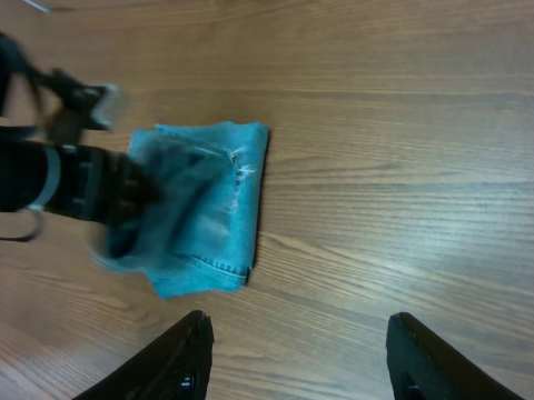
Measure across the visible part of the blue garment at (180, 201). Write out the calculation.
Real span: about 26.1 cm
Edges: (169, 295), (189, 127)
Apparent span = sqrt((189 - 169)^2 + (295 - 127)^2) = 169 px
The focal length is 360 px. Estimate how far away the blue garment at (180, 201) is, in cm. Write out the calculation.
Depth = focal length * real span / apparent span = 360 * 26.1 / 169 = 55.6 cm
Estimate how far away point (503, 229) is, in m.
0.402
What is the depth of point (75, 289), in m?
0.646
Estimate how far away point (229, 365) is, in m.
0.507
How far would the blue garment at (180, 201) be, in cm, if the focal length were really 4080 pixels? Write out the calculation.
Depth = focal length * real span / apparent span = 4080 * 26.1 / 169 = 630.1 cm
